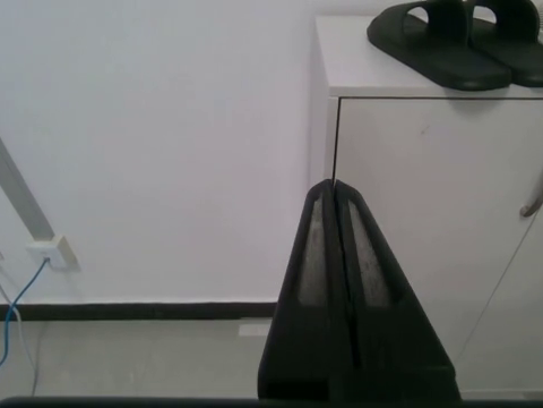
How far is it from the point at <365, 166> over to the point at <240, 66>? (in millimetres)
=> approx. 305 millimetres
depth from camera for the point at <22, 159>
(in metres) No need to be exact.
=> approx. 0.66 metres
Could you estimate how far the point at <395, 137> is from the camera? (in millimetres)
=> approx. 318 millimetres
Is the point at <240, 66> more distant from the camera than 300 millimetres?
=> yes
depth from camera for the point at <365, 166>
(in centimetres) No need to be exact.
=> approx. 34 centimetres
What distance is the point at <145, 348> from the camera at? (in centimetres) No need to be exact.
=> approx. 88 centimetres
